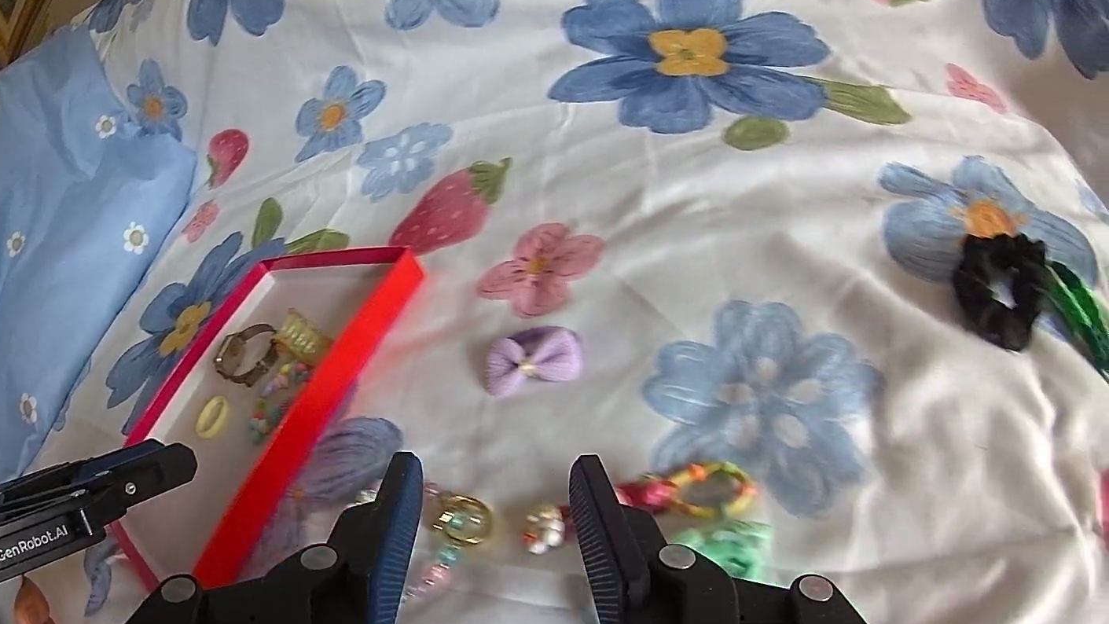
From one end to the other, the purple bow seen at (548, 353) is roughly 0.05 metres.
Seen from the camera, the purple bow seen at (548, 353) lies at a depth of 0.24 metres.
